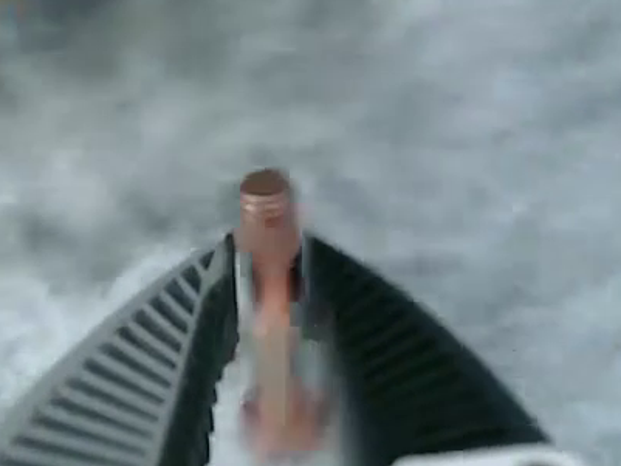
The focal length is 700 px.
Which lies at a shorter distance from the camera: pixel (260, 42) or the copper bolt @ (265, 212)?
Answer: the copper bolt @ (265, 212)
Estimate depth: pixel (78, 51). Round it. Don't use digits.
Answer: fourteen centimetres
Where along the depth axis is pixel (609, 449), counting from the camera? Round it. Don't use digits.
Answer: eighteen centimetres
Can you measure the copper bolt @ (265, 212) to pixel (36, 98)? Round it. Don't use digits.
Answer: six centimetres
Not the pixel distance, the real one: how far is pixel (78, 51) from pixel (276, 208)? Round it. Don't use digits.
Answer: six centimetres
